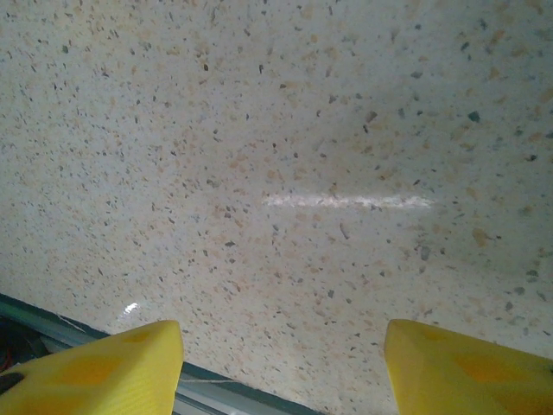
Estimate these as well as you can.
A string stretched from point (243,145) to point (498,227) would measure 8.5 centimeters.
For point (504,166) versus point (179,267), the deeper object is point (179,267).
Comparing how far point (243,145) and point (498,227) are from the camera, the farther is point (243,145).
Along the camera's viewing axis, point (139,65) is 13.0 centimeters out.
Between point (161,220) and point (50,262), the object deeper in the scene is point (50,262).
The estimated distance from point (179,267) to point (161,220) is 2.7 centimeters.
